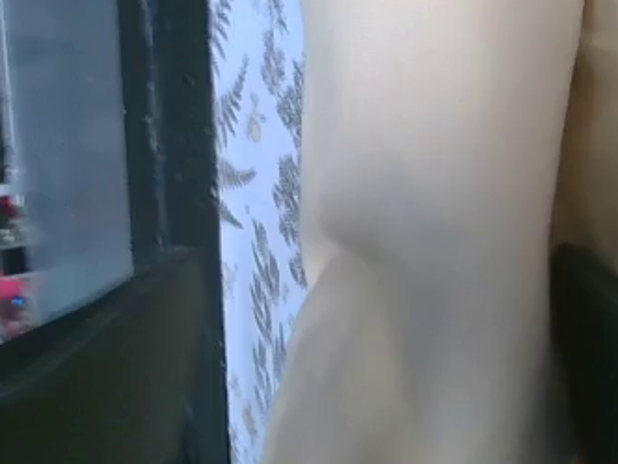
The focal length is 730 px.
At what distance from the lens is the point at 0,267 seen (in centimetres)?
79.2

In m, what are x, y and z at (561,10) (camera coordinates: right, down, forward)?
(0.044, -0.038, 0.121)

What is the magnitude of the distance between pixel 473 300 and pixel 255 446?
0.719ft

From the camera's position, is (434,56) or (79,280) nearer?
(434,56)

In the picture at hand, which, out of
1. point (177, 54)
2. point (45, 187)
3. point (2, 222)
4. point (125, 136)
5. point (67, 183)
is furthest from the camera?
point (2, 222)

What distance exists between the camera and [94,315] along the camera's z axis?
10.9cm

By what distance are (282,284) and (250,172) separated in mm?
45

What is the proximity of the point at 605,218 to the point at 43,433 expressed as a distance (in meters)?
0.10

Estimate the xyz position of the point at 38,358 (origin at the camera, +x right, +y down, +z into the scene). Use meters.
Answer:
(-0.032, 0.015, 0.092)

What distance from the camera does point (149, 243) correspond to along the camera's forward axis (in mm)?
408

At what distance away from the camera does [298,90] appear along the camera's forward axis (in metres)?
0.24

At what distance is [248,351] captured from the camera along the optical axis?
1.036 feet

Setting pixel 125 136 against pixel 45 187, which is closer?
pixel 125 136

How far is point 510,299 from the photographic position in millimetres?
123

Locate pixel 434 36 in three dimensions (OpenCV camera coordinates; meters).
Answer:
(0.021, -0.033, 0.121)

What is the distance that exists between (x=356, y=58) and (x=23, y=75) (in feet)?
2.00

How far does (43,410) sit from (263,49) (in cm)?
19.7

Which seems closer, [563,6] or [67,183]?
[563,6]

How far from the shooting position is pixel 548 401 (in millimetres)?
128

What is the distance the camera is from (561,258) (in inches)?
5.41

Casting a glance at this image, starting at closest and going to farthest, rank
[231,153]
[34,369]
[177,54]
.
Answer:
[34,369] → [231,153] → [177,54]

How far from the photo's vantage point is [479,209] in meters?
0.12

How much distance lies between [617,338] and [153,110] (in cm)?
30.4
